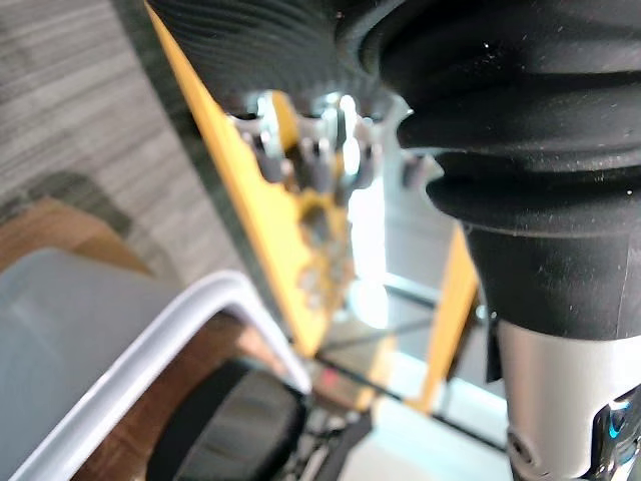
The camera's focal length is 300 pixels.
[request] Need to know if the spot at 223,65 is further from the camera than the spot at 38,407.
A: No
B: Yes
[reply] A
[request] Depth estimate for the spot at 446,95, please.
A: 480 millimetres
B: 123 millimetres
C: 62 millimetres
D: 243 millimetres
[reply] C
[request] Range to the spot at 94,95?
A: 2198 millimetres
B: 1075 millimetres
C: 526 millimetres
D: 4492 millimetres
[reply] C
